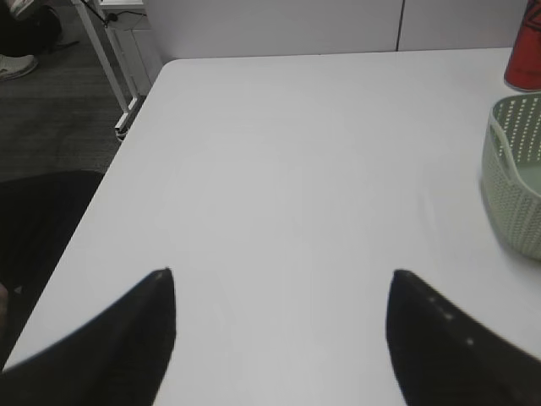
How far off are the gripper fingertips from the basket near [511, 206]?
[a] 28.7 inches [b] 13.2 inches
[b]

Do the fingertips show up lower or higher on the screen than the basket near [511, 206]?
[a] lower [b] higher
[a]

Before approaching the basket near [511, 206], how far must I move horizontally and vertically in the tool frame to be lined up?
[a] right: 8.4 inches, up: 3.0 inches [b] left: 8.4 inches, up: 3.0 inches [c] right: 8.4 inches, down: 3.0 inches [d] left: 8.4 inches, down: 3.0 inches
[c]

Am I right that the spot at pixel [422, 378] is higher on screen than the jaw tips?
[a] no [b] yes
[a]

